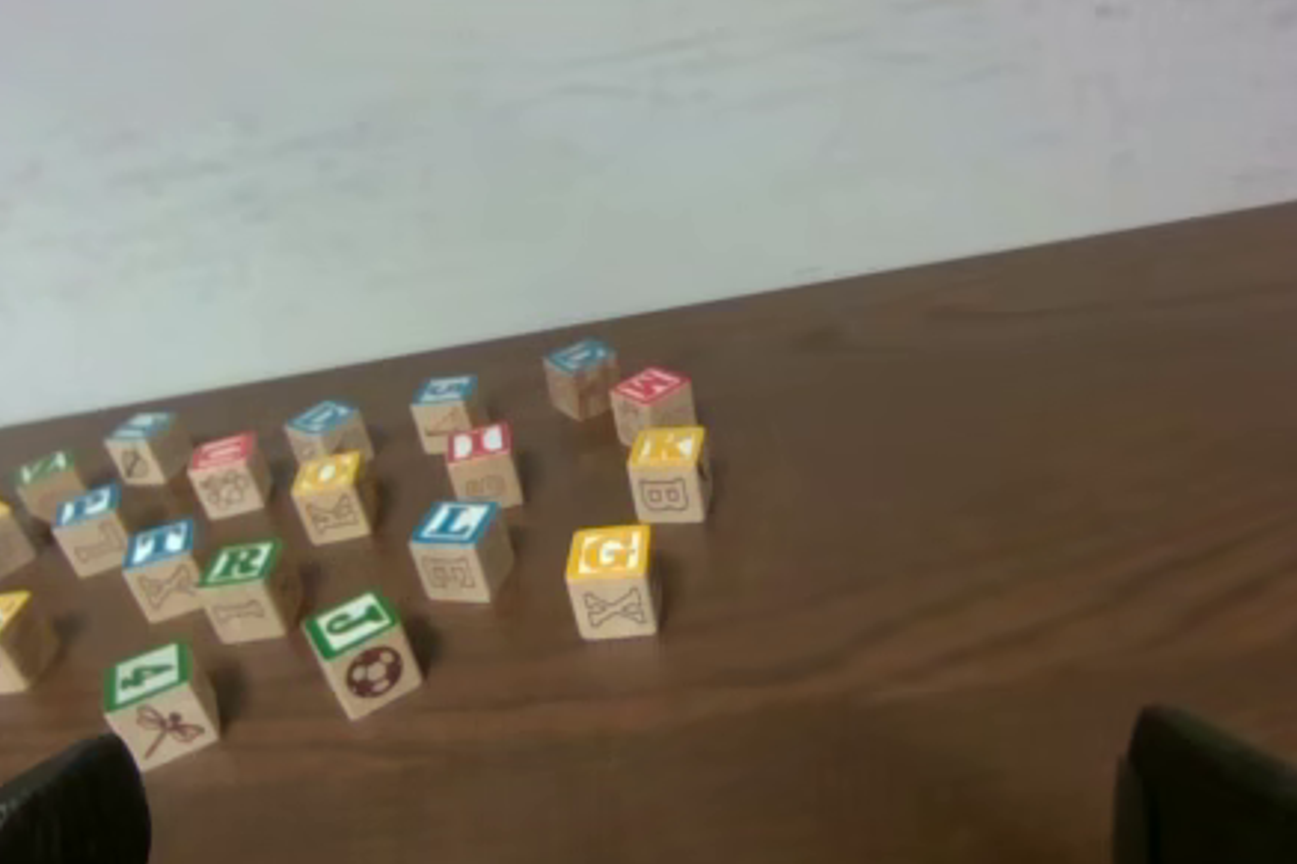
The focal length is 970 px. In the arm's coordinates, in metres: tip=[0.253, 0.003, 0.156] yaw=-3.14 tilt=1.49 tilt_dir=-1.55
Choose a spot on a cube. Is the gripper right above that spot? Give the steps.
Cube: pixel (372, 672)
Spot straight below the gripper: below the picture
Error right in the picture ≈ -0.117 m
Error up in the picture ≈ 0.198 m
Picture right, in the arm's axes = (cos(yaw), sin(yaw)) = (cos(-3.14), sin(-3.14)) = (-1.000, -0.002)
Picture up, in the arm's axes = (-sin(yaw), cos(yaw)) = (0.002, -1.000)
Move = error right × picture right + error up × picture up = -0.117 × (-1.000, -0.002) + 0.198 × (0.002, -1.000) = (0.117, -0.198) m
New position = tip + move = (0.253, 0.003) + (0.117, -0.198) = (0.370, -0.195) m
Length of the move = √(0.117² + (-0.198)²) = 0.230 m
Lined up (within 0.02 m)? 0.230 ≥ 0.02, so no
